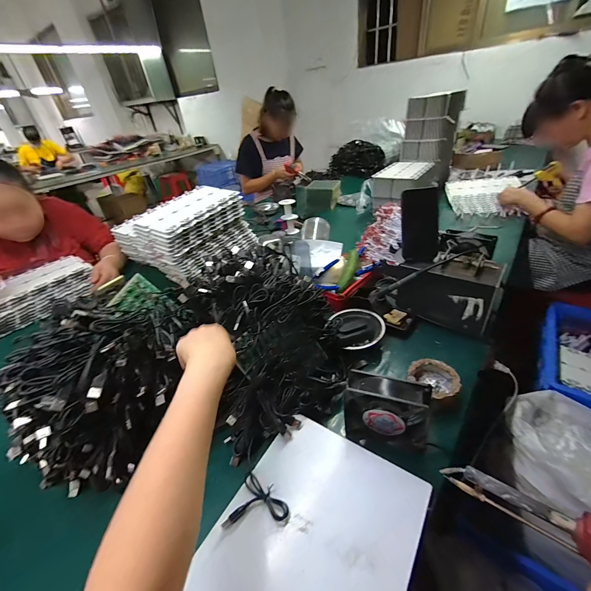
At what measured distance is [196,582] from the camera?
321 millimetres

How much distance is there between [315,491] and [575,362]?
3.951 ft

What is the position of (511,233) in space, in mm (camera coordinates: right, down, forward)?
(833, -239, 1100)

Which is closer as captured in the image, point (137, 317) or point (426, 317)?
point (137, 317)

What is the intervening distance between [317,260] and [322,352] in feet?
1.080

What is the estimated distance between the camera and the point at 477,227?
1107 mm

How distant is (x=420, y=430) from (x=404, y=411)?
63 mm

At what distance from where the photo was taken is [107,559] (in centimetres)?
20.6

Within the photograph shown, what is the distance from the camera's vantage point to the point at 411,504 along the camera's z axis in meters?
0.360

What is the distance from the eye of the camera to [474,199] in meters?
1.299

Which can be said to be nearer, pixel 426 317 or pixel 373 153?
pixel 426 317

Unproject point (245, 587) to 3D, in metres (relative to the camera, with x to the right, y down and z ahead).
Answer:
(-0.055, 0.320, 0.313)

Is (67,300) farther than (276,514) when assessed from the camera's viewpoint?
Yes

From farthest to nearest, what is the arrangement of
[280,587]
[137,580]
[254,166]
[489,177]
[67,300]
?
[254,166] > [489,177] > [67,300] > [280,587] > [137,580]

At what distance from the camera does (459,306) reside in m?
0.597

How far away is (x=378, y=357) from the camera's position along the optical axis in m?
0.612

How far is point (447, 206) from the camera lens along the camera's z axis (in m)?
1.320

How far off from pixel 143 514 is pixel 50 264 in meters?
1.052

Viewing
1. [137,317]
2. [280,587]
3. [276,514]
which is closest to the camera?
[280,587]

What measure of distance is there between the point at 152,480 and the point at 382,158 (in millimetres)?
2067

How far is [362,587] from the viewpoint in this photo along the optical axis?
304 mm

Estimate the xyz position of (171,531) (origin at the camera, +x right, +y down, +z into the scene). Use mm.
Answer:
(-98, 186, 225)

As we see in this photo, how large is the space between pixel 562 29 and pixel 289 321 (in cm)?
261.1
